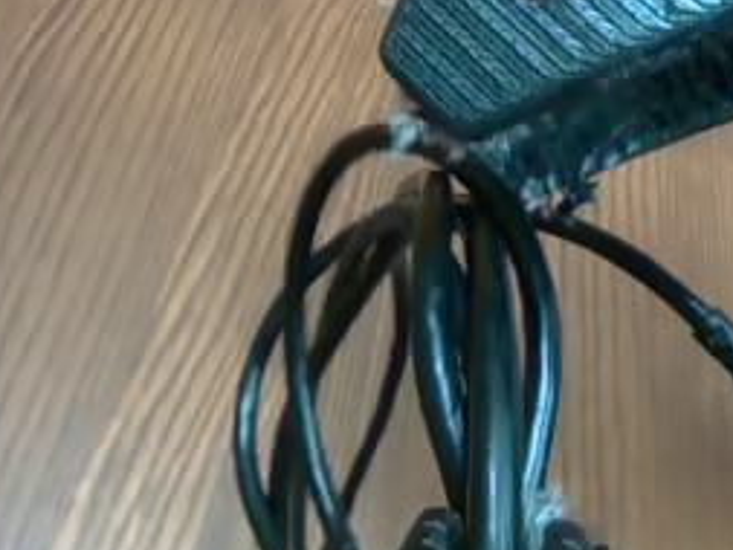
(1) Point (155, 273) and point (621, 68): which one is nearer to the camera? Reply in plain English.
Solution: Between point (155, 273) and point (621, 68), the one more in the foreground is point (621, 68).
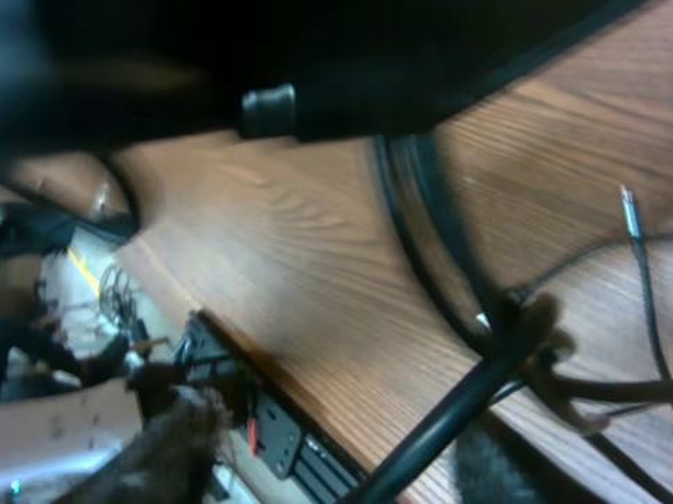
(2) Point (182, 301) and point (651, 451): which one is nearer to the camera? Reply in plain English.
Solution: Between point (182, 301) and point (651, 451), the one more in the foreground is point (651, 451).
